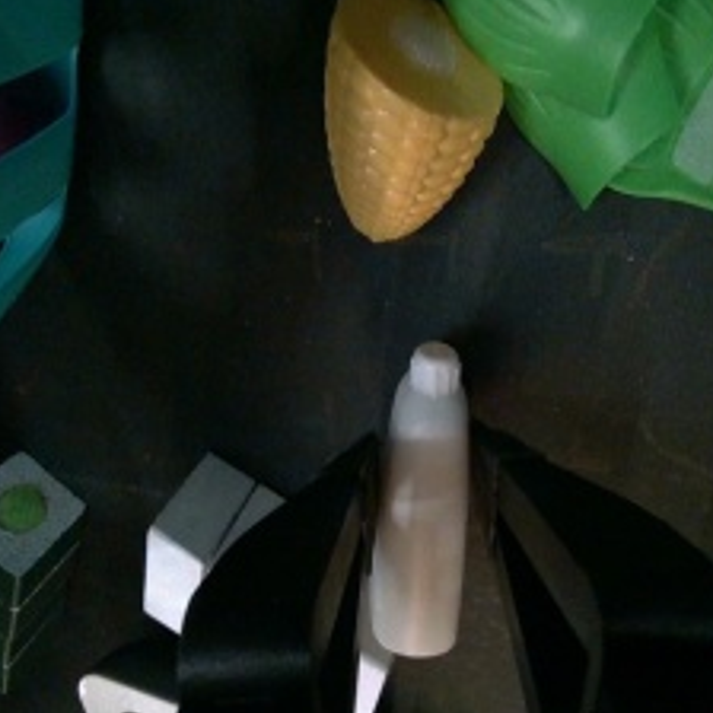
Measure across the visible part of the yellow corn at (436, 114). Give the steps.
Real span ~ 3.8 cm
Endpoints: (326, 114), (498, 114)
Span in the image = 498 - 326 = 172 px
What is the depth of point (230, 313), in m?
0.177
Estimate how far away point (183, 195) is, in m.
0.165
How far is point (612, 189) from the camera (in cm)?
12.9
